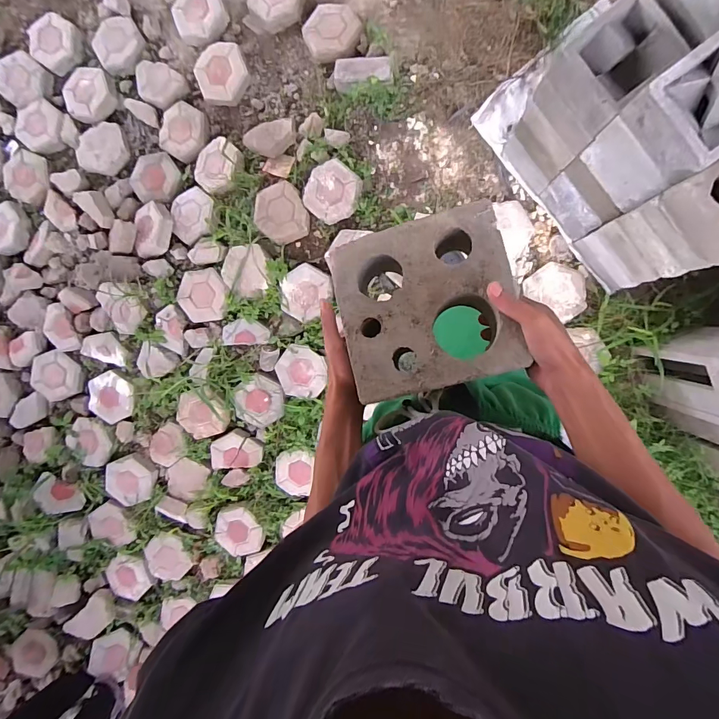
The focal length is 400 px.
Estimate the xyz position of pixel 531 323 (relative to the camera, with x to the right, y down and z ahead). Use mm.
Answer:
(182, -38, 421)

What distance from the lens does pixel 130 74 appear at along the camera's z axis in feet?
5.087

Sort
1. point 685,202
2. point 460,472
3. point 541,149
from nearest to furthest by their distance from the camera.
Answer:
point 460,472
point 685,202
point 541,149

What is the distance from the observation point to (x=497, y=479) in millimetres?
310

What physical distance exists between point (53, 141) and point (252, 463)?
1521 mm

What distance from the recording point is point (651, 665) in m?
0.172

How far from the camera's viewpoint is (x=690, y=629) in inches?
7.22

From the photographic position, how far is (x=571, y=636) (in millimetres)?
186

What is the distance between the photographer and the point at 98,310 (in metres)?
1.534

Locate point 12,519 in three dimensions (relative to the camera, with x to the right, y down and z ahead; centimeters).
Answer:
(-135.7, 62.7, 155.5)

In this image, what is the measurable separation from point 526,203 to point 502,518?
1364mm

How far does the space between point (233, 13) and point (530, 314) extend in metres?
1.748

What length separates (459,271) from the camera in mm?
454

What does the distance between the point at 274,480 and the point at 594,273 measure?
135.9cm

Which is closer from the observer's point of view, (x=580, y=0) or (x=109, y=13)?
(x=580, y=0)

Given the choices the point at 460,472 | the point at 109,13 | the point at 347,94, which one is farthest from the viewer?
the point at 109,13

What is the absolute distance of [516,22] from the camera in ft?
4.248

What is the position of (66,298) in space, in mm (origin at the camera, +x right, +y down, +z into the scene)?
(-1136, -237, 1545)

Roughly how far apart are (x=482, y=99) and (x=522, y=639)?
1.573 metres

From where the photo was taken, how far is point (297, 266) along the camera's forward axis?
1451mm

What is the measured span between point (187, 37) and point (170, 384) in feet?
4.214

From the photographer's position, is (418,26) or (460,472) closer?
(460,472)

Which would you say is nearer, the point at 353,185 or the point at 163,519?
the point at 353,185
